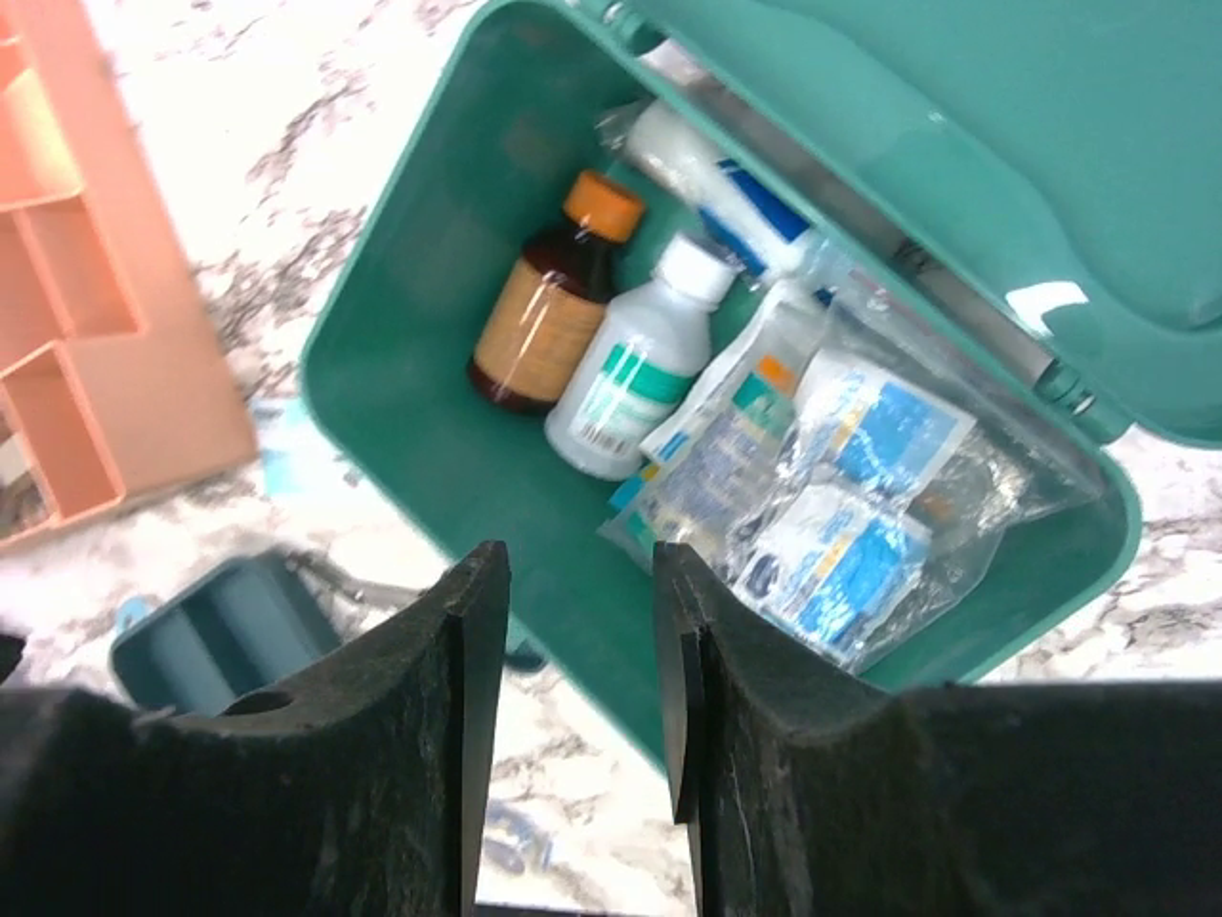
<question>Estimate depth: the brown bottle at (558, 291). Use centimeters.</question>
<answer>About 29.6 cm</answer>
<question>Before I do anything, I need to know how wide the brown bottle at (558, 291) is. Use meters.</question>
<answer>About 0.040 m</answer>
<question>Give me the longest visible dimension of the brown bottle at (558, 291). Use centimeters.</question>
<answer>About 10.0 cm</answer>
